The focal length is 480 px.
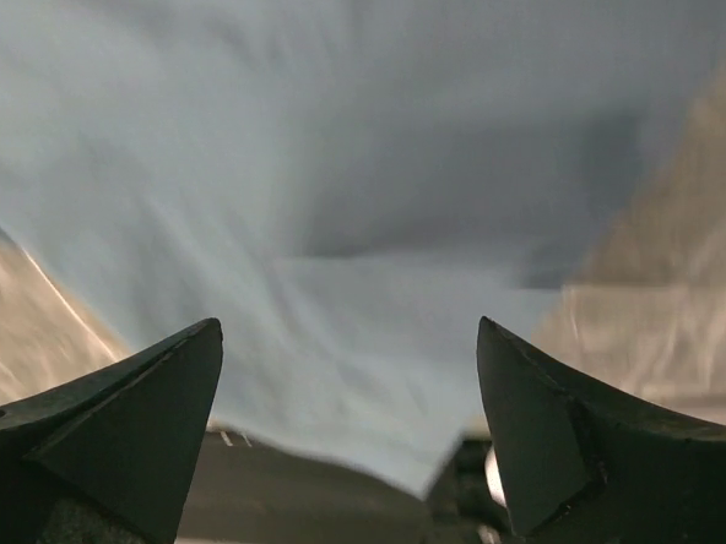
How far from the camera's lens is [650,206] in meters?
0.141

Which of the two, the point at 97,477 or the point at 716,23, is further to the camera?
the point at 716,23

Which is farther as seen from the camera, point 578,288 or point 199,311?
point 199,311

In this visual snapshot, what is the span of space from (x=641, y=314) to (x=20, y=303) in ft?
0.842

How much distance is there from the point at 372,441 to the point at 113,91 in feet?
0.593

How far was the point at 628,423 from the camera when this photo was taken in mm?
71

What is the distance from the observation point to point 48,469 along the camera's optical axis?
0.069m

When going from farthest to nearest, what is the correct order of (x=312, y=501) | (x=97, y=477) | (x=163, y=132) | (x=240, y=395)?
(x=312, y=501) > (x=240, y=395) > (x=163, y=132) > (x=97, y=477)

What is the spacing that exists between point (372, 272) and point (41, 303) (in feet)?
0.504

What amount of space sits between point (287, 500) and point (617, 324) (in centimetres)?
20.5

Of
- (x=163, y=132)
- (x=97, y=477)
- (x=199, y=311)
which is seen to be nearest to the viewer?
(x=97, y=477)

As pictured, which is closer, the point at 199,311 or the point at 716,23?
the point at 716,23

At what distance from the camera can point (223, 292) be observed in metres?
0.191

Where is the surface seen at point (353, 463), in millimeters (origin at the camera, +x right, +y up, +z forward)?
(-5, -97, 244)

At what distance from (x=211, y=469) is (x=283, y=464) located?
4.6 centimetres

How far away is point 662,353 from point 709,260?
0.041 meters

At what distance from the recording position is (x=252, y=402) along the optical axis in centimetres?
23.1

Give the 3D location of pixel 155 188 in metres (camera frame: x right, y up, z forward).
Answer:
(-0.072, 0.029, 0.167)

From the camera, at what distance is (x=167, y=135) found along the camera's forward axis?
0.154 meters

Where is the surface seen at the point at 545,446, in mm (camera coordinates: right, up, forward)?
(34, -33, 90)

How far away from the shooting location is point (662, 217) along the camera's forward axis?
14.3 centimetres

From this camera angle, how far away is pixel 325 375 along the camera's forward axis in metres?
0.210

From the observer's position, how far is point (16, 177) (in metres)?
0.174
